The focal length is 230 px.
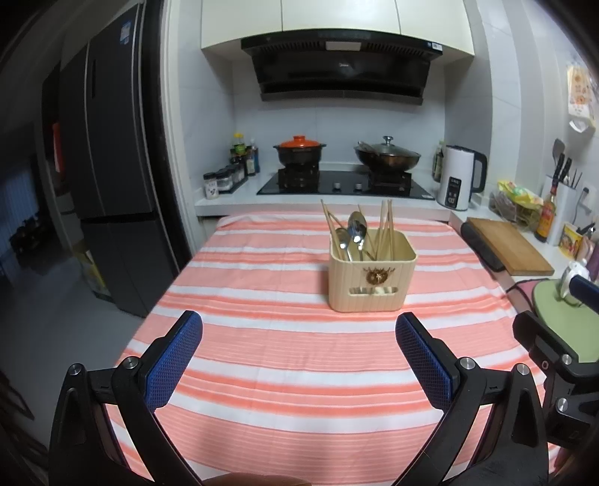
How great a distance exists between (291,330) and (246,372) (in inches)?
4.62

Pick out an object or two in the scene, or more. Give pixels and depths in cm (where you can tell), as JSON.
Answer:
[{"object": "cream utensil holder", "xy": [371, 278], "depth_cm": 38.9}, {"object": "striped cloth", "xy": [284, 373], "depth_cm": 33.0}, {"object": "stove", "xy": [344, 182]}, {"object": "wooden cutting board", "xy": [509, 245]}]

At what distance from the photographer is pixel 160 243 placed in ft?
3.03

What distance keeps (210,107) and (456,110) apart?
4.159 feet

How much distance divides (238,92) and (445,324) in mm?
1445

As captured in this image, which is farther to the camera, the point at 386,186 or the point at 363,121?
the point at 363,121

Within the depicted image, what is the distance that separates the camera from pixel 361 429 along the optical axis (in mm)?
236

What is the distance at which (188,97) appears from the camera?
715 mm

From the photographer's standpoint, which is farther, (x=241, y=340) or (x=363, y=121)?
(x=363, y=121)

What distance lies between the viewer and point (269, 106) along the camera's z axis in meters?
1.14

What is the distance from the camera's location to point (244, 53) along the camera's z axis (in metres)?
0.88

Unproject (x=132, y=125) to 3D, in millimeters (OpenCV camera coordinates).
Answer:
(-669, -495, 662)

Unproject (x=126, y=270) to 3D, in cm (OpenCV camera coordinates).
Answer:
(-100.7, 13.6, 108.7)

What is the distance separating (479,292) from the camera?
16.55 inches

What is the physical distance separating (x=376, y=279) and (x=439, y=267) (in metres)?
0.28

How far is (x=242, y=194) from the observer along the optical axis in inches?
37.03

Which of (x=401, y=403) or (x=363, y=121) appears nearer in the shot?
(x=401, y=403)

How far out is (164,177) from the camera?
2.457ft
